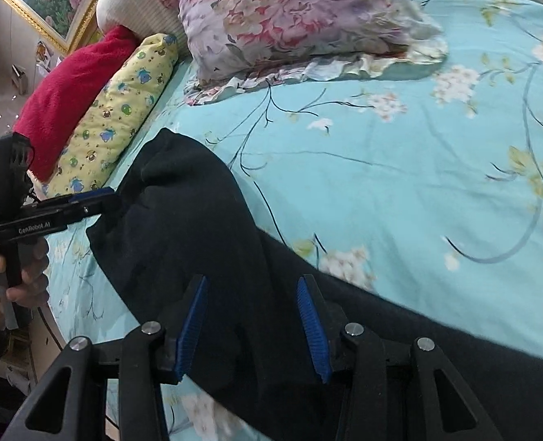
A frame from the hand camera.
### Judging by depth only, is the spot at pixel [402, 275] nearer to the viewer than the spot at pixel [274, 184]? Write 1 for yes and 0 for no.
1

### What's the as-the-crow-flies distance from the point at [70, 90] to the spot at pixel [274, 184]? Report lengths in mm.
559 millimeters

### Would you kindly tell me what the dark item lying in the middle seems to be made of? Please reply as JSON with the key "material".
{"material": "fabric"}

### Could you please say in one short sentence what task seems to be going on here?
Someone seems to be handling or folding a dark garment on a bed using grippers.

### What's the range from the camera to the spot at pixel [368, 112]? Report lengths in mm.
229 millimeters

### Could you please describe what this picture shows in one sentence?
A gripper with blue-tipped jaws is held over a dark piece of clothing on a light blue floral bedsheet, with colourful pillows at the top and a hand holding a black device at the left.

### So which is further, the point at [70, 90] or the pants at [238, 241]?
The point at [70, 90]

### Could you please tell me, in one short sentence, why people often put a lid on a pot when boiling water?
A lid keeps the heat in, so the water boils faster.

